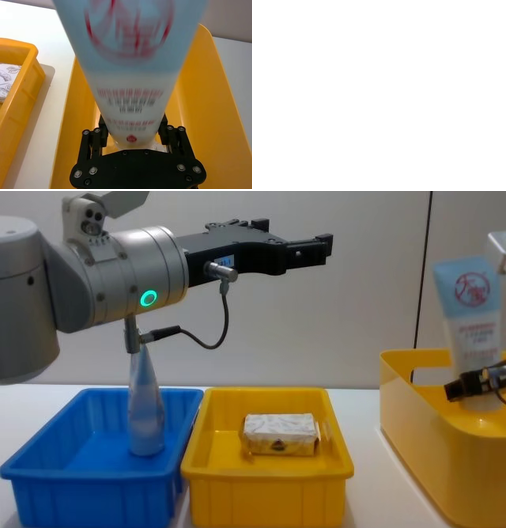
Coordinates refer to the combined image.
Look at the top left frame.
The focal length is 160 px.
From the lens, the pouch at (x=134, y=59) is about 73 mm away.
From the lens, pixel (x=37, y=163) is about 243 mm away.
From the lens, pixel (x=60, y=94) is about 297 mm away.
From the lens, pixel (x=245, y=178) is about 176 mm away.
